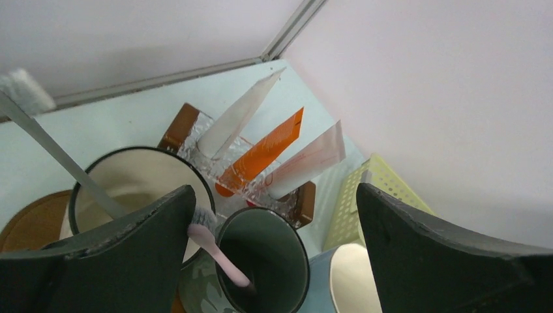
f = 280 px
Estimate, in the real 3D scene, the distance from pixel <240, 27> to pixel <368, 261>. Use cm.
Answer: 44 cm
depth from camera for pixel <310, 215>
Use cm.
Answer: 33 cm
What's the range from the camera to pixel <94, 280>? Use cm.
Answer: 7 cm
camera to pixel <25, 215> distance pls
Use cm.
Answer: 21 cm
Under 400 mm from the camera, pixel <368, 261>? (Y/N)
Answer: Y
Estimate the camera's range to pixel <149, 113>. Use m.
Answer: 0.36 m
